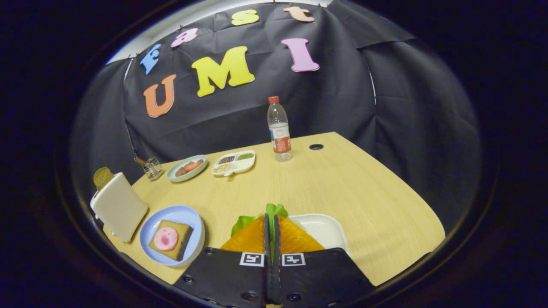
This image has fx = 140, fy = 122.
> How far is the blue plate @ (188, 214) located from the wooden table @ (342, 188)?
approx. 35.4 cm
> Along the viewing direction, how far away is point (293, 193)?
approx. 29.4 cm
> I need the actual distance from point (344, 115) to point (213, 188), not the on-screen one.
approx. 77.4 cm
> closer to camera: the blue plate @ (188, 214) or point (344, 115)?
the blue plate @ (188, 214)
